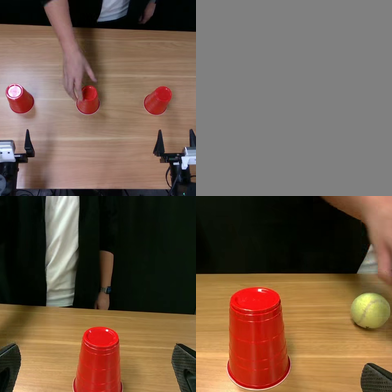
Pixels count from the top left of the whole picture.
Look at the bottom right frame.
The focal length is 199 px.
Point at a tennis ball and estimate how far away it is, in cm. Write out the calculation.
Location: (369, 310)
Opposite edges: (370, 293), (370, 328)
Span in the image = 328 - 293 = 35 px
Physical span ≈ 6.6 cm
Depth = focal length × physical span / span in the image = 199 × 6.6 / 35 = 37.5 cm
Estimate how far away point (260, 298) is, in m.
0.24
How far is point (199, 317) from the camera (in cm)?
41.2
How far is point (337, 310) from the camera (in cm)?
42.6
